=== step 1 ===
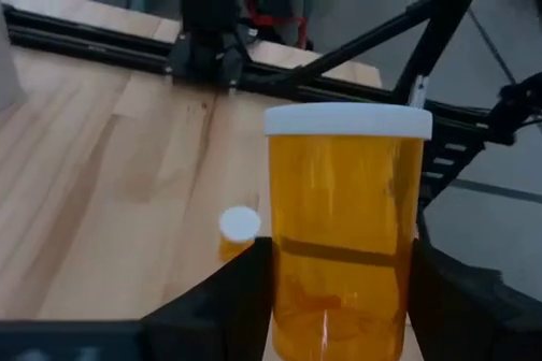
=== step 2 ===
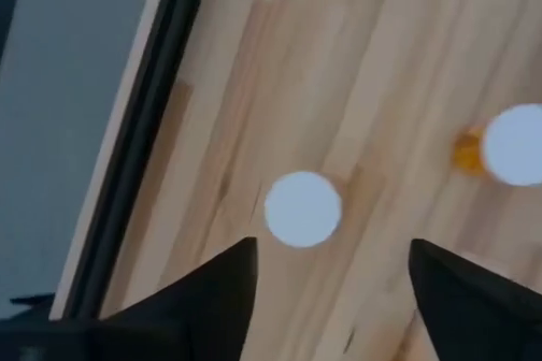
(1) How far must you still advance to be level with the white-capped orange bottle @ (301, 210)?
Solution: about 92 mm
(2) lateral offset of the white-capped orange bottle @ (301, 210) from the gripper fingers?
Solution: 15 mm to the left
